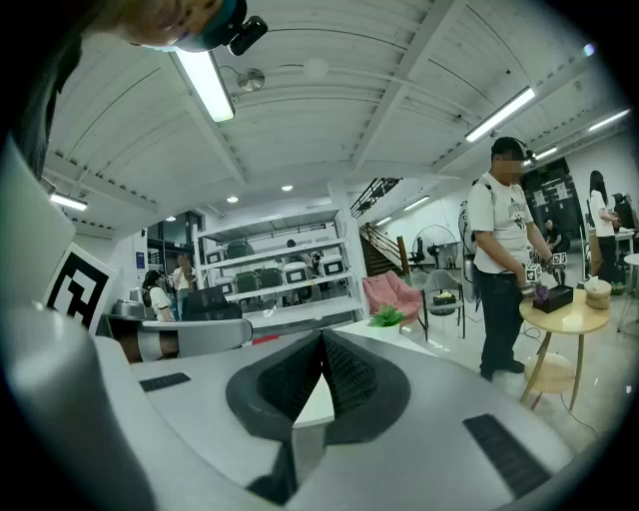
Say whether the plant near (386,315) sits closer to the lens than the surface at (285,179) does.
Yes
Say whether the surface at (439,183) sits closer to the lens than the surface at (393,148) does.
No
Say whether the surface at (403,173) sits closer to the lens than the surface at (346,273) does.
No
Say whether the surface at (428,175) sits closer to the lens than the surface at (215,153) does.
No
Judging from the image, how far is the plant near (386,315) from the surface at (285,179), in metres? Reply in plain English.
About 2.54m, straight-line.
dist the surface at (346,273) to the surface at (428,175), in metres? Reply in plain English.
Roughly 3.11m.
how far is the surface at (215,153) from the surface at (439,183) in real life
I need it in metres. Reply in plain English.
Close to 5.39m.
